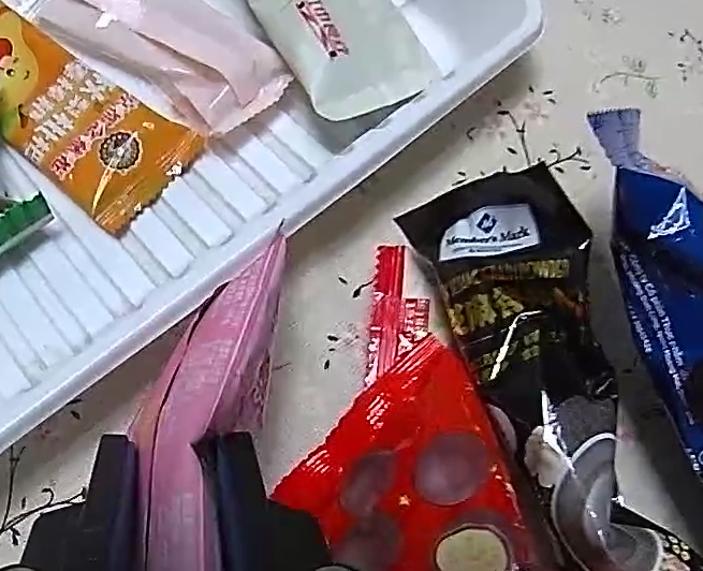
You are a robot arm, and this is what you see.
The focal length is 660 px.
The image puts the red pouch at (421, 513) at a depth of 13.7 cm.
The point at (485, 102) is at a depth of 22.8 cm.
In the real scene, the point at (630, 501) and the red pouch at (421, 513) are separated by 7.8 cm, point to point.
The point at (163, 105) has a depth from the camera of 21.5 cm.
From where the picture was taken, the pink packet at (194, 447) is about 11.5 cm away.
